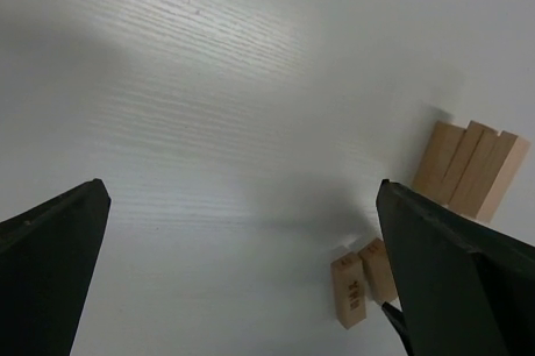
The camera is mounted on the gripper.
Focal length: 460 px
the block seen at (x=347, y=278) real width: 29 millimetres.
the block seen at (x=347, y=278) distance to camera: 405 millimetres.
